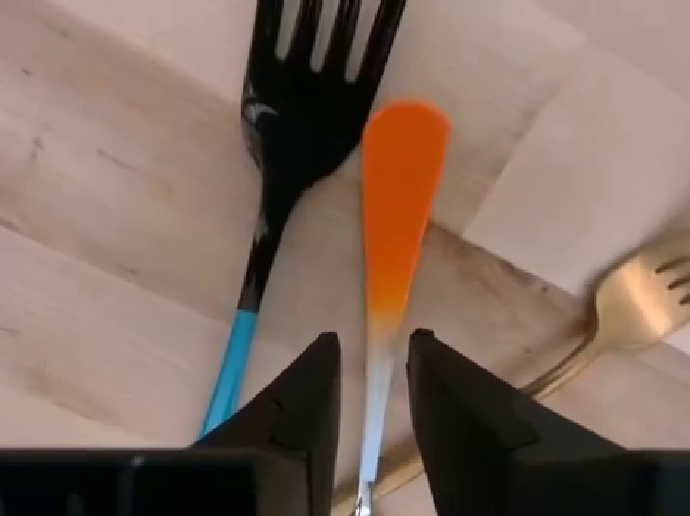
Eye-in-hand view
my fingertips and the orange-handled utensil at <399, 191>: how far apart? (Unit: centimetres) Just the number.
=> 3.7
